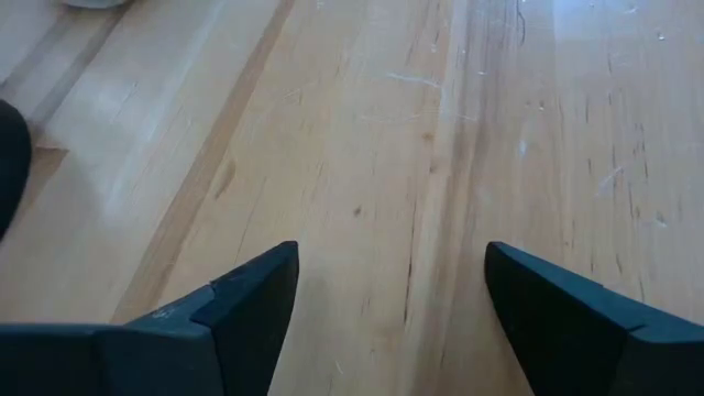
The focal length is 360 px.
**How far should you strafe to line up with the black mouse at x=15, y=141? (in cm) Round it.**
I'd say 17 cm to the left.

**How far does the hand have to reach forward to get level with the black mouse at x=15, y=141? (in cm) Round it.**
7 cm in the pointing direction.

